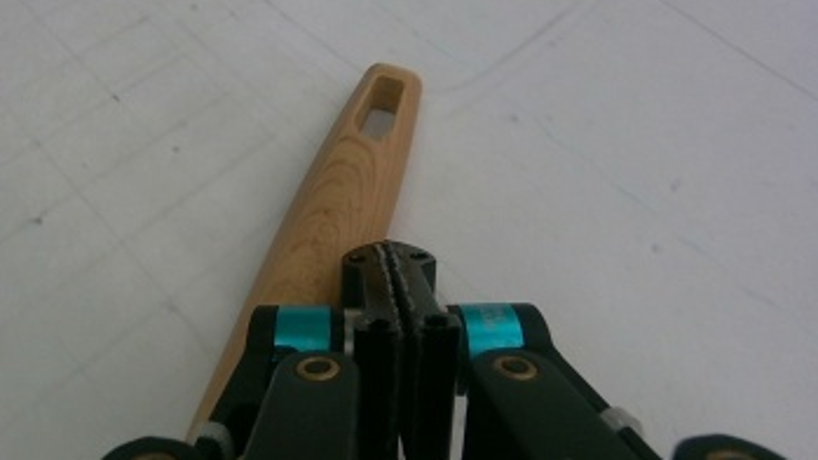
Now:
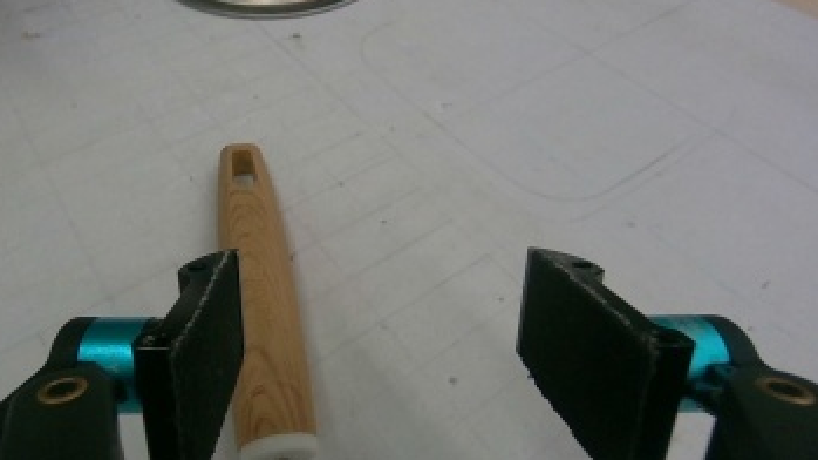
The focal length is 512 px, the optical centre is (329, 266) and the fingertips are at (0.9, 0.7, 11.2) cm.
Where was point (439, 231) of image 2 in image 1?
[255, 154]
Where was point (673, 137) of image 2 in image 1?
out of view
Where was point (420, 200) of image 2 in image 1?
[230, 111]
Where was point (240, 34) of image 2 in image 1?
out of view
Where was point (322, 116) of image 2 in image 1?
out of view
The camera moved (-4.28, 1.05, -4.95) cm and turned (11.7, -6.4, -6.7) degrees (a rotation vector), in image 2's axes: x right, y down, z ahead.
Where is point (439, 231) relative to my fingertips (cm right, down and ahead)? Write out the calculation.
Same point in image 1: (255, 154)
Lens distortion: small
Corrected for the turn = (255, 154) rotated by (-11.7, 6.4, 6.7) degrees = (321, 256)
Parallax in x = 321 - 439 = -118 px
Pixels from centre = 321 - 329 = -8 px
Depth = (focal length * move right - pixels from centre * move ahead) / parallax = (512 * (-4.28) - (-8) * (-4.95)) / (-118) = (-2191.36 - 39.6) / (-118) = -2230.96 / (-118) = 18.9 cm
Right of the camera = (x - centre x) * depth / focal length = (439 - 329) * 18.9 / 512 = 4.1 cm
Down from the camera = (y - centre y) * depth / focal length = (231 - 266) * 18.9 / 512 = -1.3 cm
From the fingertips = (right, down, depth) - fingertips = (4.1, -1.3, 18.9) - (0.9, 0.7, 11.2) = (3.2, -2.0, 7.7) cm
Would the fingertips close on that exact spot? no
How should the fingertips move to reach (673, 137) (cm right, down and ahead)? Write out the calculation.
Same point in image 1: out of view, so can't triangulate
Depth: about 21.9 cm
Right of the camera: about 14.9 cm
Down from the camera: about -5.6 cm
From the fingertips = (right, down, depth) - fingertips = (14.9, -5.6, 21.9) - (0.9, 0.7, 11.2) = (14.0, -6.3, 10.7) cm
Would the fingertips close on that exact spot? no
